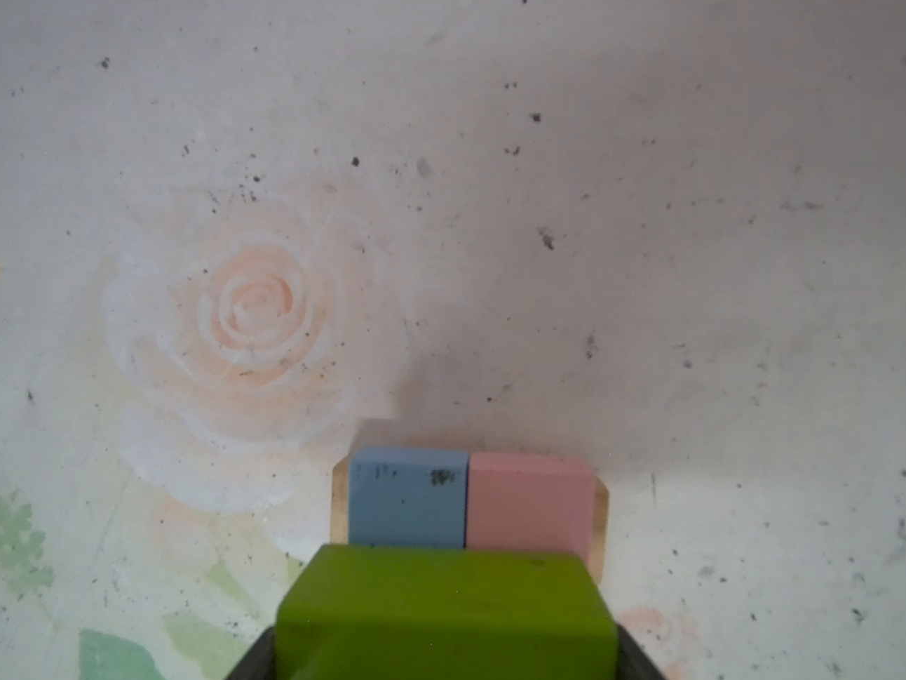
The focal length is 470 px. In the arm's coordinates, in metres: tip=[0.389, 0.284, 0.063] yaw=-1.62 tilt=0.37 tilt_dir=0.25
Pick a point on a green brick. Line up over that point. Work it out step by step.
Green brick: at (447, 636)
Going straight down, the gripper lands at: (437, 653)
Gap right in the picture ≈ 0.003 m
Gap up in the picture ≈ 0.009 m
Picture right, in the arm's axes = (cos(yaw), sin(yaw)) = (cos(-1.62), sin(-1.62)) = (-0.049, -0.999)
Picture up, in the arm's axes = (-sin(yaw), cos(yaw)) = (0.999, -0.049)
Move = gap right · picture right + gap up · picture up = 0.003 · (-0.049, -0.999) + 0.009 · (0.999, -0.049) = (0.009, -0.003) m
Goal = tip + move = (0.389, 0.284) + (0.009, -0.003) = (0.398, 0.281) m
Length of the move = √(0.009² + (-0.003)²) = 0.009 m
Lined up before the move (within 0.02 m)? 0.009 < 0.02, so yes
